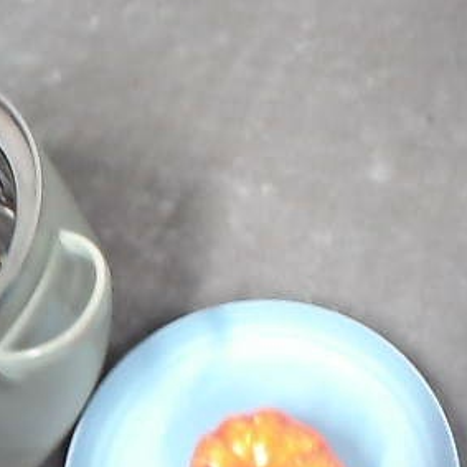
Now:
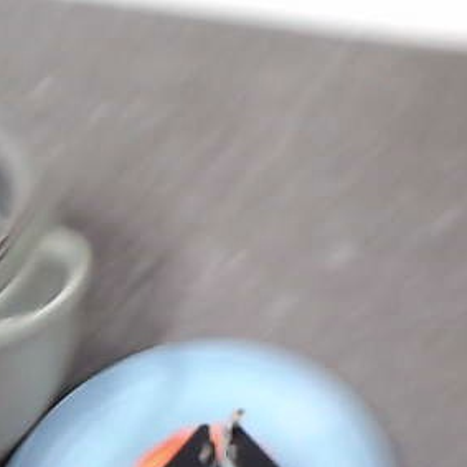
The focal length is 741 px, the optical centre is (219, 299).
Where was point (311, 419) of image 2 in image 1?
[361, 374]
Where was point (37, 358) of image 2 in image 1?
[73, 357]
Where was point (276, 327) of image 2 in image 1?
[315, 268]
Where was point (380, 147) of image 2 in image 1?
[412, 30]
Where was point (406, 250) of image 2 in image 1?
[450, 159]
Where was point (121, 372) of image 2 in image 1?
[160, 343]
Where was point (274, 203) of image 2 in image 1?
[300, 116]
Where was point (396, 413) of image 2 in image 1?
[450, 356]
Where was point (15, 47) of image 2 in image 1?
out of view
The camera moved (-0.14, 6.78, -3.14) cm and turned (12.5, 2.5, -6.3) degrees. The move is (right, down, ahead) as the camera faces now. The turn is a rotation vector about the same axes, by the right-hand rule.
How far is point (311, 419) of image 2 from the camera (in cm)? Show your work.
In image 1: (361, 374)
Lens distortion: small
Without the rotation = (361, 374) rotated by (-12.5, -2.5, 6.3) degrees = (315, 557)
Parallax in y = 557 - 419 = 138 px
Pixels from centre = 557 - 299 = 258 px
Depth = (focal length * move down - pixels from centre * move ahead) / parallax = (741 * 6.78 - 258 * (-3.14)) / 138 = (5023.98 - (-810.12)) / 138 = 5834.1 / 138 = 42.3 cm
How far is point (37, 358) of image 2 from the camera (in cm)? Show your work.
In image 1: (73, 357)
Lens distortion: small
Without the rotation = (73, 357) rotated by (-12.5, -2.5, 6.3) degrees = (17, 507)
Parallax in y = 507 - 358 = 149 px
Pixels from centre = 507 - 299 = 208 px
Depth = (focal length * move down - pixels from centre * move ahead) / parallax = (741 * 6.78 - 208 * (-3.14)) / 149 = (5023.98 - (-653.12)) / 149 = 5677.1 / 149 = 38.1 cm
